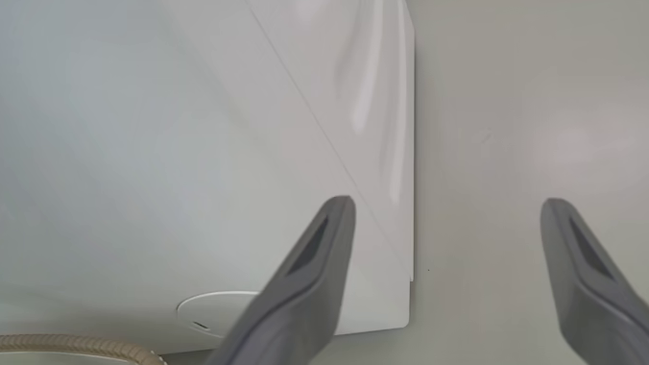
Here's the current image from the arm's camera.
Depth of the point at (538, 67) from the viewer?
approximately 0.566 metres
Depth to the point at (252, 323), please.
approximately 0.078 metres
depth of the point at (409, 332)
approximately 0.429 metres
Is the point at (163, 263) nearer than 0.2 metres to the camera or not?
no
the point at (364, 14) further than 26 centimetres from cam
yes
